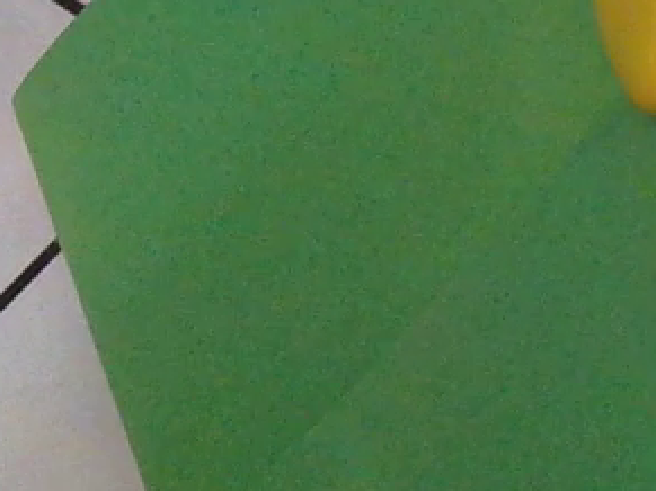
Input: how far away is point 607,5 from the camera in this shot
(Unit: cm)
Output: 7.9 centimetres or so.
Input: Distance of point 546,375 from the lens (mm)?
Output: Its depth is about 102 millimetres.
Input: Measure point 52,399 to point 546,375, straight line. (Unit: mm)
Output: I'd say 109 millimetres.
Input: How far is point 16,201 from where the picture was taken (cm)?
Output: Its depth is about 21.1 centimetres.
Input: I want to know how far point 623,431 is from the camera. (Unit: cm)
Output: Approximately 9.7 centimetres.
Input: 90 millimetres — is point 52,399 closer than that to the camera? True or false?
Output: false
